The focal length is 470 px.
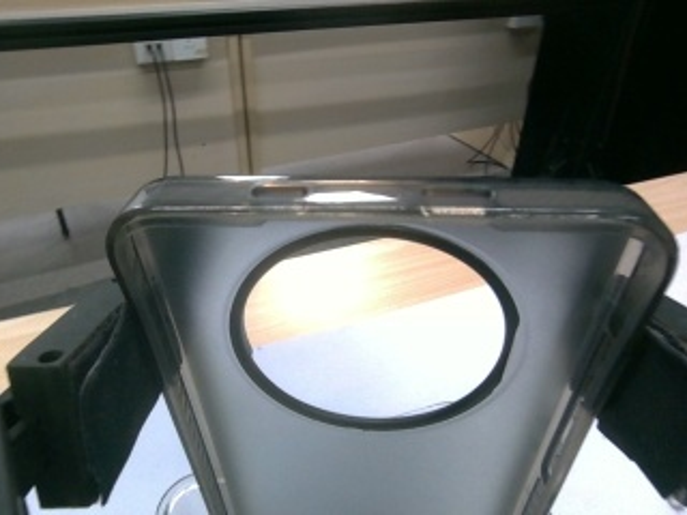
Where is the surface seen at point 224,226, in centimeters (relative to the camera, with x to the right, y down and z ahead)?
(-1.6, -0.4, 6.3)

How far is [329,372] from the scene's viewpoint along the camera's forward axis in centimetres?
25.3

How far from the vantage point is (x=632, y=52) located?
4.153 feet

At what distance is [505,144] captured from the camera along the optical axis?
193.0cm

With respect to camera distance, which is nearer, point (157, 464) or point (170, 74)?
point (157, 464)

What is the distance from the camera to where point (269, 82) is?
1.31 m

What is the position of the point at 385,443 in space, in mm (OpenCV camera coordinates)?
(8, 35, 88)

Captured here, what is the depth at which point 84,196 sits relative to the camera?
1210 mm

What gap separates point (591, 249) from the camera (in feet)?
0.21

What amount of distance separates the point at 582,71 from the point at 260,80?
34.00 inches

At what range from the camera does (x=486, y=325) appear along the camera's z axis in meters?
0.29

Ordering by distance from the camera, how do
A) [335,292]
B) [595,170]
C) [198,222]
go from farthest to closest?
[595,170], [335,292], [198,222]

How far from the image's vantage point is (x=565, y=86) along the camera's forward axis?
1.27 meters

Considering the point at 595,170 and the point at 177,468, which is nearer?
the point at 177,468

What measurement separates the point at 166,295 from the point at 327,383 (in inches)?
7.45

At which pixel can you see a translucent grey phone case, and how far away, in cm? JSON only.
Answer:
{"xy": [389, 451], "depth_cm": 9.0}

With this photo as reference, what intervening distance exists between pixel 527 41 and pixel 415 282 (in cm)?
162.5

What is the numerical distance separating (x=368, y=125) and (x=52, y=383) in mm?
1548
